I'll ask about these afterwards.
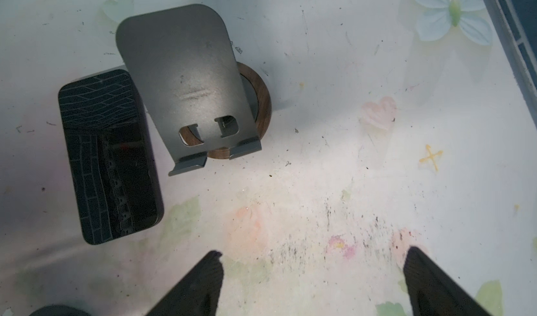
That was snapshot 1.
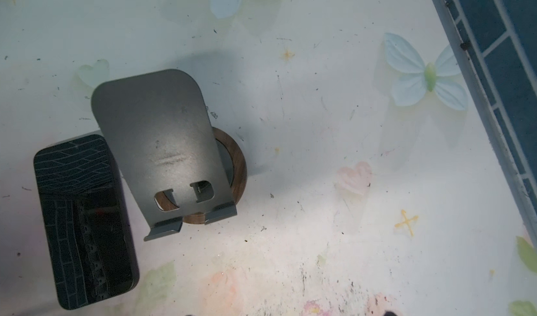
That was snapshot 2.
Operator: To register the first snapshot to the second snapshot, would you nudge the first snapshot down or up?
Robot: down
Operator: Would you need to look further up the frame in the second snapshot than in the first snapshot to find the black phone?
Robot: no
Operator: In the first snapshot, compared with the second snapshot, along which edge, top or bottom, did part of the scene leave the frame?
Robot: top
